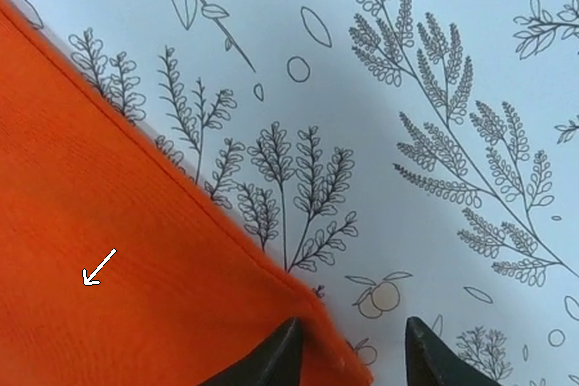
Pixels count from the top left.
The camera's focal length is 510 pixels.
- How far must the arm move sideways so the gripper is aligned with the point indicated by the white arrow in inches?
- Left: 2.9 inches
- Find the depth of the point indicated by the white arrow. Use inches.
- Roughly 5.5 inches
